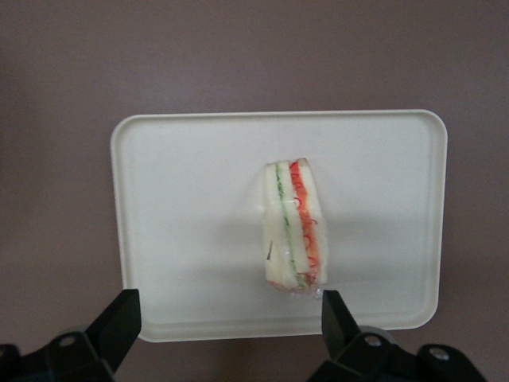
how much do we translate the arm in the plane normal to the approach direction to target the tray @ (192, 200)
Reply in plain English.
The move is 6.1 centimeters to the left and 1.5 centimeters up.
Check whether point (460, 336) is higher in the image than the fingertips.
No.
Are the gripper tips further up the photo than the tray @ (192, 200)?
No.
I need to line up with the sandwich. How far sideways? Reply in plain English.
Around 4.9 centimeters to the right.
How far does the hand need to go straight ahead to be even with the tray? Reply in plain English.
I'd say 19.6 centimeters.
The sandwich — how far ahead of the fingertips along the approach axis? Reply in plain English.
Roughly 14.1 centimeters.
